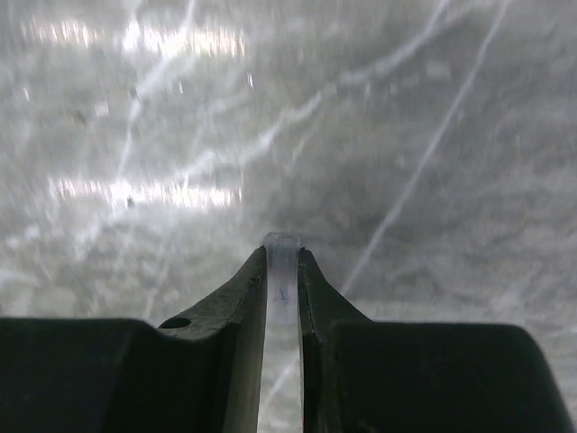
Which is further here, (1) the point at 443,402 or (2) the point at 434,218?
(2) the point at 434,218

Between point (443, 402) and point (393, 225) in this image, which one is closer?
point (443, 402)

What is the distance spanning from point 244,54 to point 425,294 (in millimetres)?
124

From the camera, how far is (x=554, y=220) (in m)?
0.144

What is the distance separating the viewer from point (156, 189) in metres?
0.141

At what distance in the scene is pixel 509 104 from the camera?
12.7cm

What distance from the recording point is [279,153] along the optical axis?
13.5 cm

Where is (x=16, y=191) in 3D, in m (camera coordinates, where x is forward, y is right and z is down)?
(0.142, -0.113, -0.009)

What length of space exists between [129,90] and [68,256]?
0.079m

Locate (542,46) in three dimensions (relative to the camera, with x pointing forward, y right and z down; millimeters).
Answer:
(120, 84, -58)

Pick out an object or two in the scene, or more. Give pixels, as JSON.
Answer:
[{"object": "small clear pen cap", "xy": [281, 271]}]

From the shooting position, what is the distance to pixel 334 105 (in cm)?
12.8

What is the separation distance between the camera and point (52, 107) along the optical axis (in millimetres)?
130

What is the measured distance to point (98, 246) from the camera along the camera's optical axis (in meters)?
0.151

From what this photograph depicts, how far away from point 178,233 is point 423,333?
0.130 metres

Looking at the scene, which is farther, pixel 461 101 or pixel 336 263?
pixel 336 263

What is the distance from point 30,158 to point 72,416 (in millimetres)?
143

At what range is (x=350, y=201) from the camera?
14.2 centimetres
